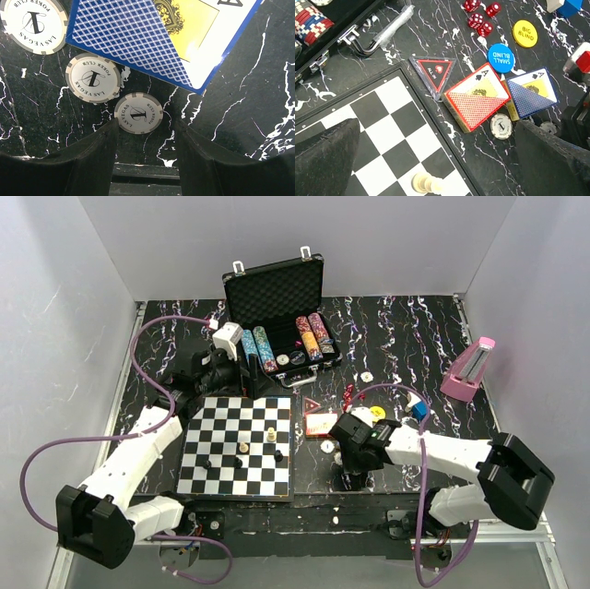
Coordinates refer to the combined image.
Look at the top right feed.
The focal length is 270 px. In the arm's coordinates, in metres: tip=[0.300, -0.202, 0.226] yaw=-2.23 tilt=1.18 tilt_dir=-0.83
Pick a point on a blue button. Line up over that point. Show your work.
Blue button: pixel (501, 55)
Going straight down, the gripper lands at: (376, 148)
Gap right in the picture ≈ 0.192 m
Gap up in the picture ≈ 0.156 m
Picture right, in the arm's axes = (cos(yaw), sin(yaw)) = (cos(-2.23), sin(-2.23)) = (-0.612, -0.790)
Picture up, in the arm's axes = (-sin(yaw), cos(yaw)) = (0.790, -0.612)
Move = gap right * picture right + gap up * picture up = 0.192 * (-0.612, -0.790) + 0.156 * (0.790, -0.612) = (0.006, -0.247) m
New position = tip + move = (0.300, -0.202) + (0.006, -0.247) = (0.306, -0.449) m
Length of the move = sqrt(0.006^2 + (-0.247)^2) = 0.247 m
Lined up before the move (within 0.02 m)? 0.247 >= 0.02, so no
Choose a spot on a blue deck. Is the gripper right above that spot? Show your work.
Blue deck: pixel (534, 91)
Going straight down, the gripper lands at: (376, 148)
Gap right in the picture ≈ 0.243 m
Gap up in the picture ≈ 0.097 m
Picture right, in the arm's axes = (cos(yaw), sin(yaw)) = (cos(-2.23), sin(-2.23)) = (-0.612, -0.790)
Picture up, in the arm's axes = (-sin(yaw), cos(yaw)) = (0.790, -0.612)
Move = gap right * picture right + gap up * picture up = 0.243 * (-0.612, -0.790) + 0.097 * (0.790, -0.612) = (-0.072, -0.251) m
New position = tip + move = (0.300, -0.202) + (-0.072, -0.251) = (0.228, -0.453) m
Length of the move = sqrt((-0.072)^2 + (-0.251)^2) = 0.261 m
Lined up (within 0.02 m)? 0.261 >= 0.02, so no
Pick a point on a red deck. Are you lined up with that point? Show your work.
Red deck: pixel (476, 95)
Going straight down, the gripper lands at: (376, 148)
Gap right in the picture ≈ 0.135 m
Gap up in the picture ≈ 0.079 m
Picture right, in the arm's axes = (cos(yaw), sin(yaw)) = (cos(-2.23), sin(-2.23)) = (-0.612, -0.790)
Picture up, in the arm's axes = (-sin(yaw), cos(yaw)) = (0.790, -0.612)
Move = gap right * picture right + gap up * picture up = 0.135 * (-0.612, -0.790) + 0.079 * (0.790, -0.612) = (-0.020, -0.155) m
New position = tip + move = (0.300, -0.202) + (-0.020, -0.155) = (0.280, -0.357) m
Length of the move = sqrt((-0.020)^2 + (-0.155)^2) = 0.156 m
Lined up (within 0.02 m)? 0.156 >= 0.02, so no
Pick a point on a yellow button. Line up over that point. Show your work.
Yellow button: pixel (525, 32)
Going straight down, the gripper lands at: (376, 148)
Gap right in the picture ≈ 0.245 m
Gap up in the picture ≈ 0.208 m
Picture right, in the arm's axes = (cos(yaw), sin(yaw)) = (cos(-2.23), sin(-2.23)) = (-0.612, -0.790)
Picture up, in the arm's axes = (-sin(yaw), cos(yaw)) = (0.790, -0.612)
Move = gap right * picture right + gap up * picture up = 0.245 * (-0.612, -0.790) + 0.208 * (0.790, -0.612) = (0.014, -0.321) m
New position = tip + move = (0.300, -0.202) + (0.014, -0.321) = (0.314, -0.523) m
Length of the move = sqrt(0.014^2 + (-0.321)^2) = 0.321 m
Lined up before the move (within 0.02 m)? 0.321 >= 0.02, so no
